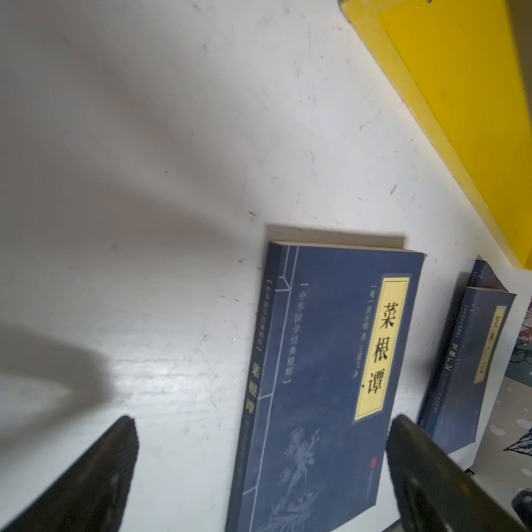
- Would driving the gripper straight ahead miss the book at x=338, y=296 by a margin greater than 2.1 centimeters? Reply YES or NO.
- YES
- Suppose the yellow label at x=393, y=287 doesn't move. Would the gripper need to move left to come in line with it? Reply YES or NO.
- NO
